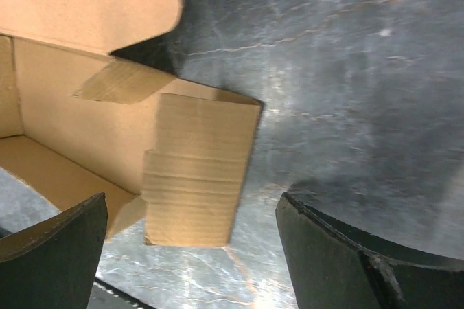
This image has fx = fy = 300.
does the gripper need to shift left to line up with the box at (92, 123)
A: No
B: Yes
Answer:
B
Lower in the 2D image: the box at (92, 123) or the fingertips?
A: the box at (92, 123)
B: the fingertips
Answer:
B
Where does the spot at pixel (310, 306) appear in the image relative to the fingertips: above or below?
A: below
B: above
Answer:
A
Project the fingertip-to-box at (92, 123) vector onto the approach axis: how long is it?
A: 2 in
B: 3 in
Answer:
B
